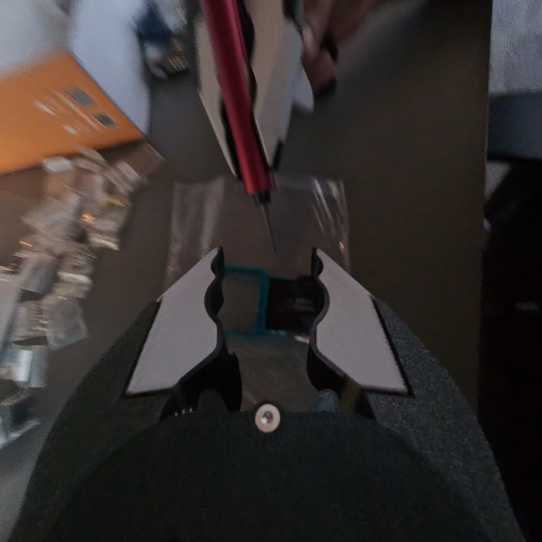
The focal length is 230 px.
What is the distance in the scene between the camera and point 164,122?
0.887 ft

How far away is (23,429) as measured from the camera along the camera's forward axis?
215mm

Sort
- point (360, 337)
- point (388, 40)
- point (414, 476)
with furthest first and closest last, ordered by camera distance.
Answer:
point (388, 40) > point (360, 337) > point (414, 476)

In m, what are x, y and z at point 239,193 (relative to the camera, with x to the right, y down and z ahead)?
(-0.032, -0.079, 0.231)

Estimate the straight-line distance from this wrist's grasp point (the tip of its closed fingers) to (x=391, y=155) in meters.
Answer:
0.157

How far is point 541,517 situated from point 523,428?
2.29 inches

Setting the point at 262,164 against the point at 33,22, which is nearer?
the point at 262,164

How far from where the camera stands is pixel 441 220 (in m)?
0.191

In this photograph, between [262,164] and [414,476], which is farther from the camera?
[262,164]

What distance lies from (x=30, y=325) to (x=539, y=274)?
0.475 m

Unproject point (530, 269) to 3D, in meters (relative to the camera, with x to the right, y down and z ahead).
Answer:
(0.213, -0.001, 0.187)

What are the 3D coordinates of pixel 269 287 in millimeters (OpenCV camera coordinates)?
(-1, 13, 182)

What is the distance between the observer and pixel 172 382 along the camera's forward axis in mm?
63

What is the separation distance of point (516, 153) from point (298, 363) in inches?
13.71

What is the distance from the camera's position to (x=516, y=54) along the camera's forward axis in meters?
0.997

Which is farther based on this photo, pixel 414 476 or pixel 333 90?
pixel 333 90

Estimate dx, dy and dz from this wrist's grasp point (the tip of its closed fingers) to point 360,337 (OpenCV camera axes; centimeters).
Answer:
(3.0, 3.7, -7.7)

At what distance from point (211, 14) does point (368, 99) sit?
174mm

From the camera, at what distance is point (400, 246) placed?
0.631 ft

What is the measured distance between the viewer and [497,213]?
348 mm

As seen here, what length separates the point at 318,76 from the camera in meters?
0.192

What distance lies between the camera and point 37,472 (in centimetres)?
4.7

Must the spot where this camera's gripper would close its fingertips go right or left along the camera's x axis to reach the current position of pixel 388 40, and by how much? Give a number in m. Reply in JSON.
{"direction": "right", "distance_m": 0.122}

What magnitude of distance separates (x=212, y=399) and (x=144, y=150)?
0.300 meters

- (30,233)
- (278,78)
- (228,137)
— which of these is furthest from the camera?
(30,233)

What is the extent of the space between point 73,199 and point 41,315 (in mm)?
133

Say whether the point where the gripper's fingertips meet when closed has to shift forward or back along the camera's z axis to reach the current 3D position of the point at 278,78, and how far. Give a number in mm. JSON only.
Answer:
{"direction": "back", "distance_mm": 34}
